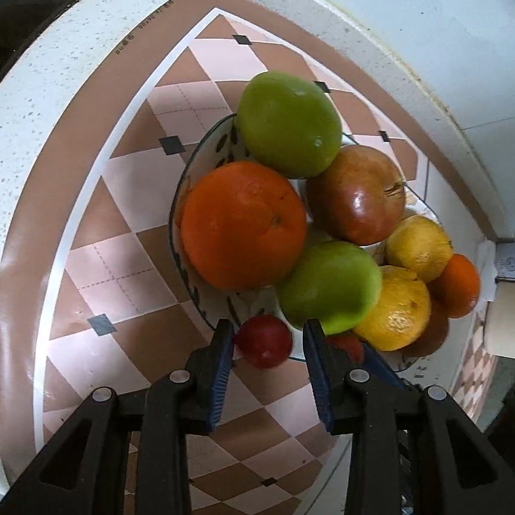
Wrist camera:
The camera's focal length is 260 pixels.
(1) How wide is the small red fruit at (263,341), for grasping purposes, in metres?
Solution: 0.027 metres.
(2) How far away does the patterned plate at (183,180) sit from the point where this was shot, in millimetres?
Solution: 126 millimetres.
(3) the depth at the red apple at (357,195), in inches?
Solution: 5.2 inches.
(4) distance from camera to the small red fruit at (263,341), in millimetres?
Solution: 119 millimetres.
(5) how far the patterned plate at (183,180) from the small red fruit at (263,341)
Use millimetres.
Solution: 89 millimetres.
